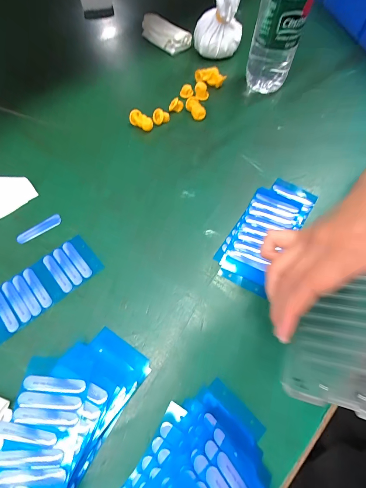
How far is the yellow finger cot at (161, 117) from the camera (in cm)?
37.5
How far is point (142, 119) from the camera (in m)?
0.36
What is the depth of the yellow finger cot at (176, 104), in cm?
38.8
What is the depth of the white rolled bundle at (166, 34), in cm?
46.2
